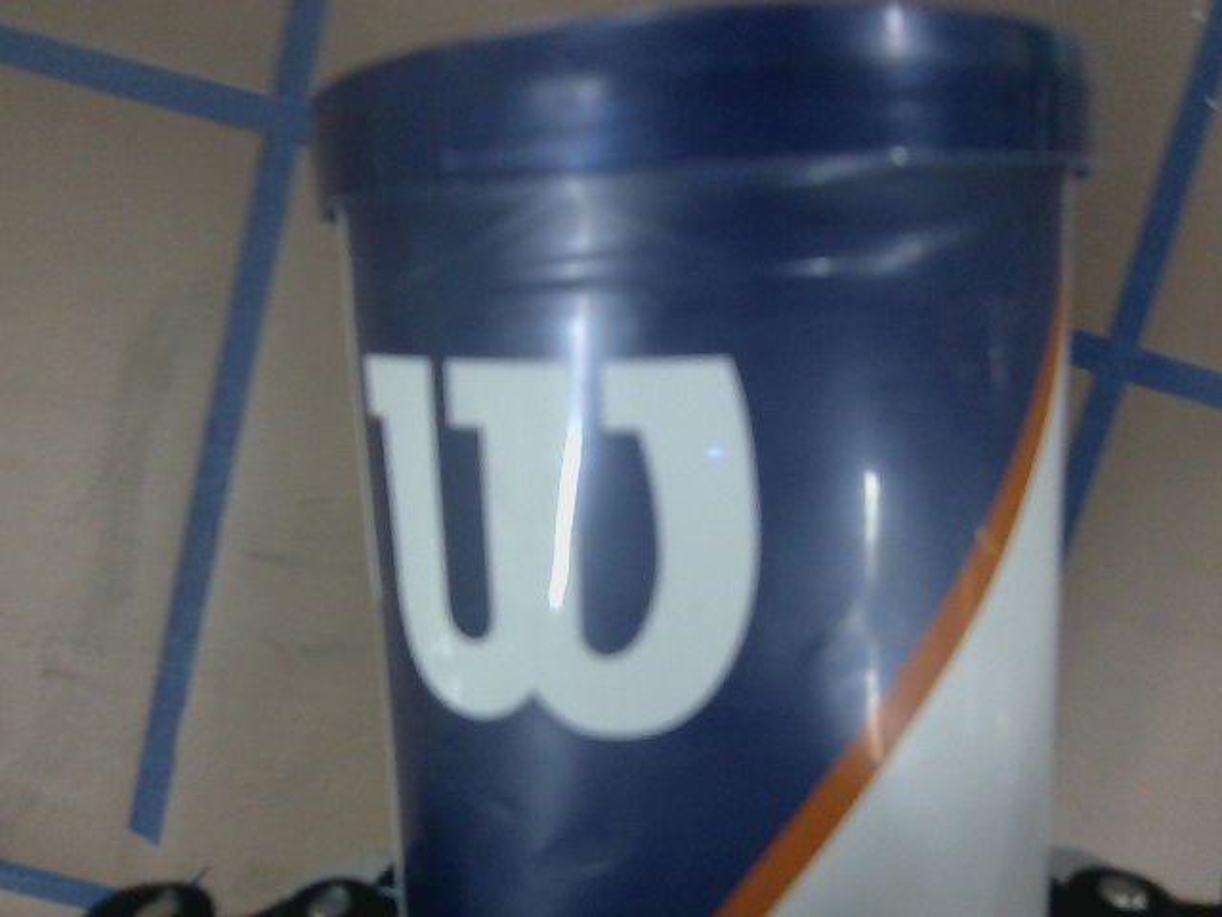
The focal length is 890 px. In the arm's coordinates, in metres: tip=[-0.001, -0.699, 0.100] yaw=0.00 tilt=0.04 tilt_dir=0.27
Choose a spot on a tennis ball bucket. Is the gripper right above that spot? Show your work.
Tennis ball bucket: at (707, 277)
Going straight down, the gripper lands at: (681, 780)
Offset right in the image: about -0.001 m
Offset up in the image: about 0.084 m
Image right, in the arm's axes = (cos(yaw), sin(yaw)) = (cos(0.00), sin(0.00)) = (1.000, 0.000)
Image up, in the arm's axes = (-sin(yaw), cos(yaw)) = (0.000, 1.000)
Move = offset right * image right + offset up * image up = -0.001 * (1.000, 0.000) + 0.084 * (0.000, 1.000) = (-0.001, 0.084) m
New position = tip + move = (-0.001, -0.699) + (-0.001, 0.084) = (-0.002, -0.615) m
Distance to move = sqrt((-0.001)^2 + 0.084^2) = 0.084 m
Lined up (within 0.02 m)? 0.084 >= 0.02, so no
